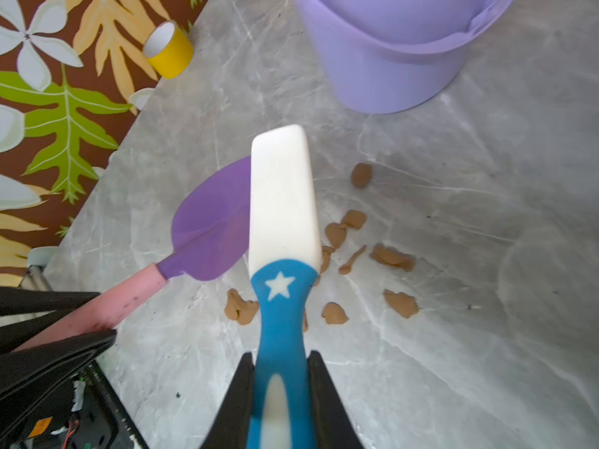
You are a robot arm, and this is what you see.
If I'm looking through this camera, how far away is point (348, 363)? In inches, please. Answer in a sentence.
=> Point (348, 363) sits 9.8 in from the camera.
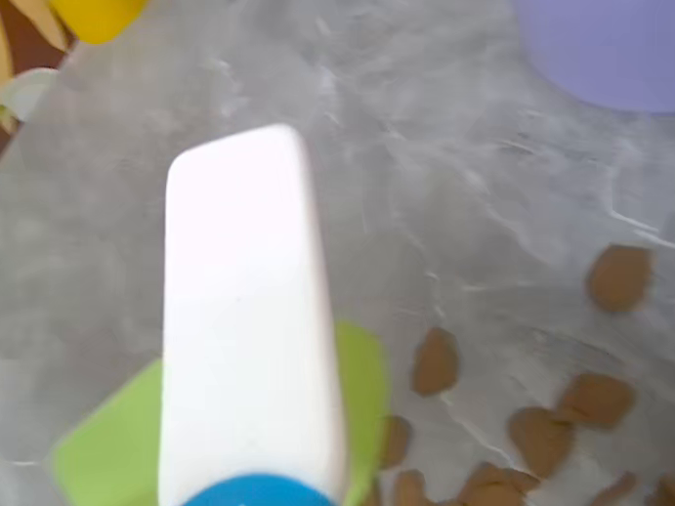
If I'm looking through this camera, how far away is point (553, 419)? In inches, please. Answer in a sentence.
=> Point (553, 419) sits 10.9 in from the camera.
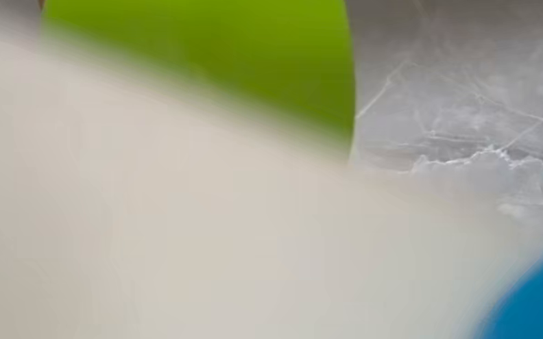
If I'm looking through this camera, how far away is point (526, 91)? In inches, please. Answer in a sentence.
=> Point (526, 91) sits 9.7 in from the camera.
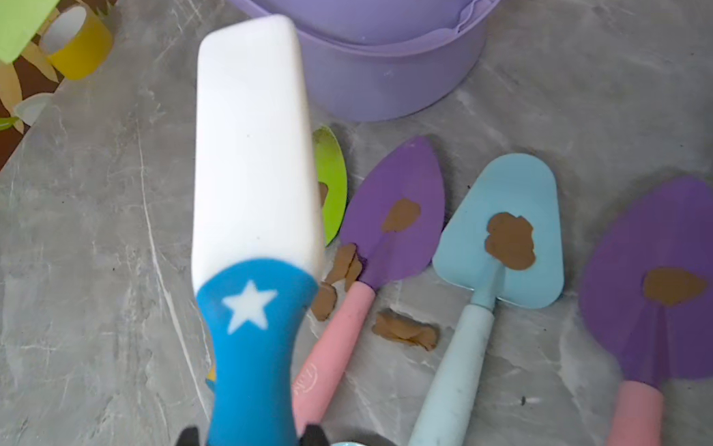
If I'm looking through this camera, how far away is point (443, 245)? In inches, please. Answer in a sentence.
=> Point (443, 245) sits 13.2 in from the camera.
